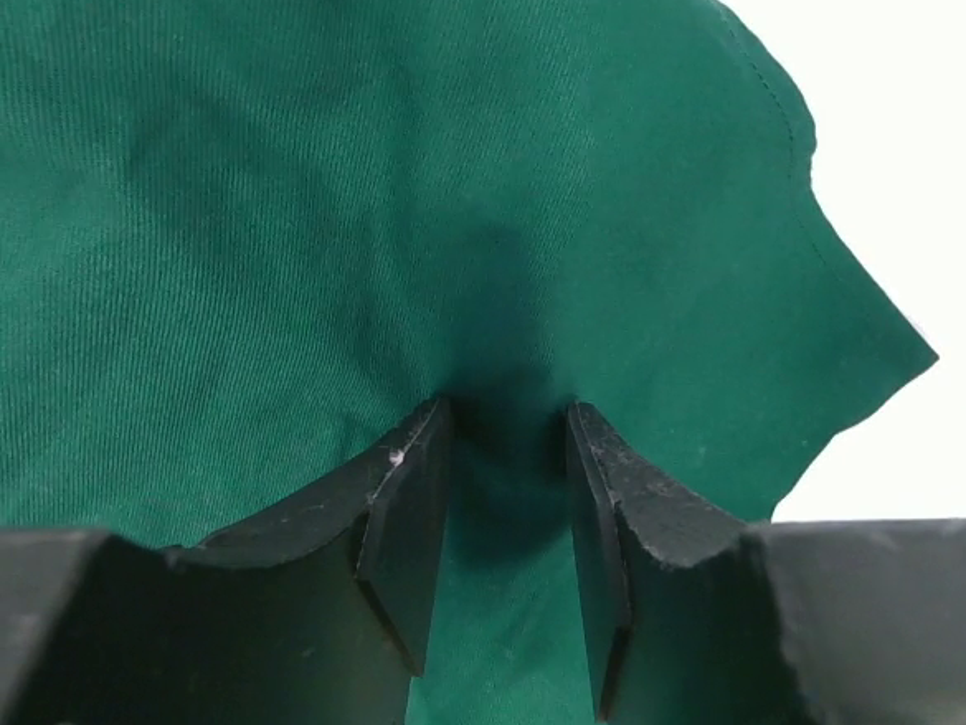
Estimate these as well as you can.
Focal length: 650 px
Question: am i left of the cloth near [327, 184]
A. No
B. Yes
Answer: A

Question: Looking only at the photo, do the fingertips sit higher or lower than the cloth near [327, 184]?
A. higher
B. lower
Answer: B

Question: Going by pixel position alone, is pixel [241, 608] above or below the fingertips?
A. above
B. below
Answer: B

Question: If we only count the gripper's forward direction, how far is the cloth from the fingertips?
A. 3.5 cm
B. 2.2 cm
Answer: B

